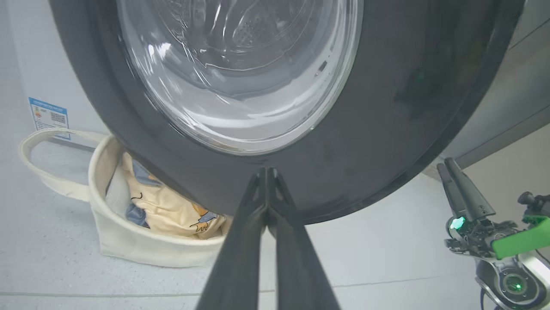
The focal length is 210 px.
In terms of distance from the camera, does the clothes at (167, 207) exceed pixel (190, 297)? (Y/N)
N

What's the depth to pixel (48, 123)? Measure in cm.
The camera is 44.1 centimetres from pixel (48, 123).

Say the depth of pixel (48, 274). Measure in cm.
Roughly 38.3 centimetres.

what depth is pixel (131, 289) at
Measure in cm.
Roughly 44.1 centimetres.

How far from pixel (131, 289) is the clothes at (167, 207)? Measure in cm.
Roughly 21.4 centimetres in a straight line.

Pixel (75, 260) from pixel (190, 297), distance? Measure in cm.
Estimated: 25.1 centimetres.

